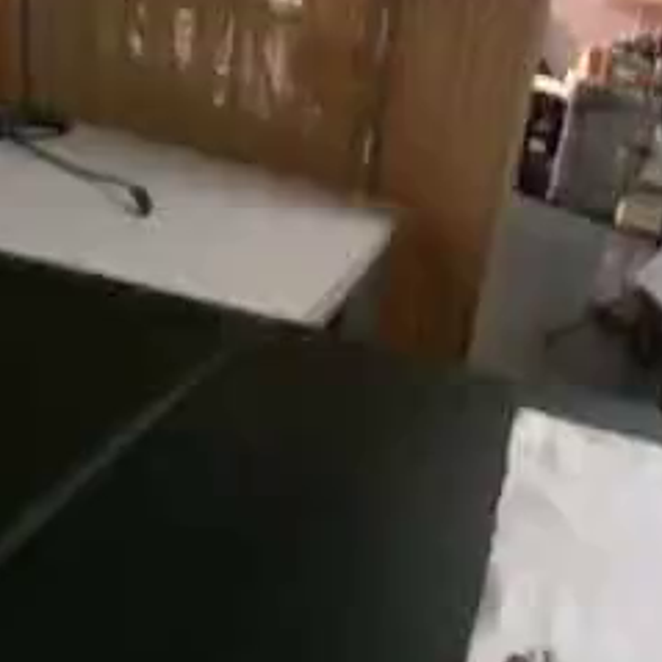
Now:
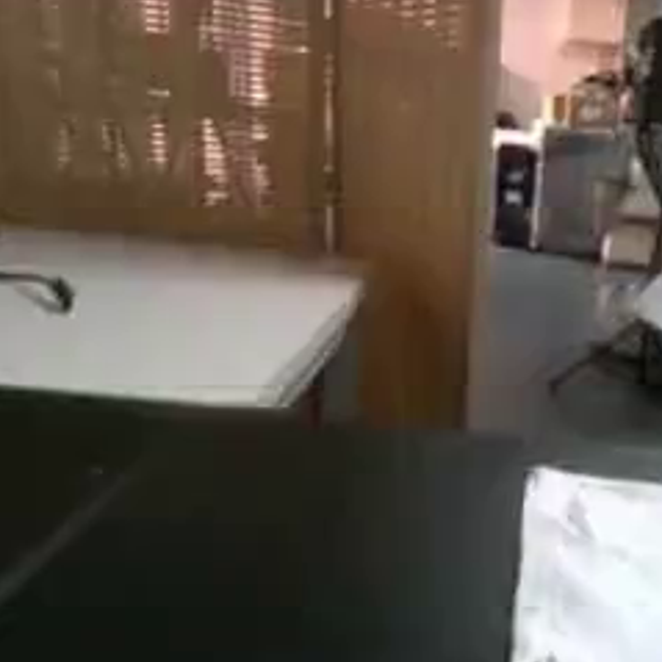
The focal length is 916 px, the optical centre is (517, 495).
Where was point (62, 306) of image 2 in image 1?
[141, 211]
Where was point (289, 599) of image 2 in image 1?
[333, 467]
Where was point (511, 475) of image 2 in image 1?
[502, 414]
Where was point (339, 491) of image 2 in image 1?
[370, 398]
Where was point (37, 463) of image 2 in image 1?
[142, 343]
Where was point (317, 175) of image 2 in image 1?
[363, 118]
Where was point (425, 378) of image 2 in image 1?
[435, 316]
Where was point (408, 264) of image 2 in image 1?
[435, 213]
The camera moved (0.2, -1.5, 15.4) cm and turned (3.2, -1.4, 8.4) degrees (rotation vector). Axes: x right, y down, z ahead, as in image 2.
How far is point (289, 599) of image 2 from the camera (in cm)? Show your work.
Same point in image 1: (333, 467)
Lens distortion: small
With the camera's turn undone = (333, 467) rotated by (-3.2, 1.4, -8.4) degrees = (358, 543)
Parallax in x = 358 - 289 = 69 px
Pixels from centre = 358 - 517 = -159 px
Depth = (focal length * move right - pixels from centre * move ahead) / parallax = (916 * 0.2 - (-159) * 15.4) / 69 = (183.2 - (-2448.6)) / 69 = 2631.8 / 69 = 38.1 cm
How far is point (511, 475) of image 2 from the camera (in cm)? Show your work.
Same point in image 1: (502, 414)
Lens distortion: small
With the camera's turn undone = (502, 414) rotated by (-3.2, 1.4, -8.4) degrees = (516, 467)
Parallax in y = 467 - 475 = -8 px, too small to triangulate
Depth: about 51.2 cm
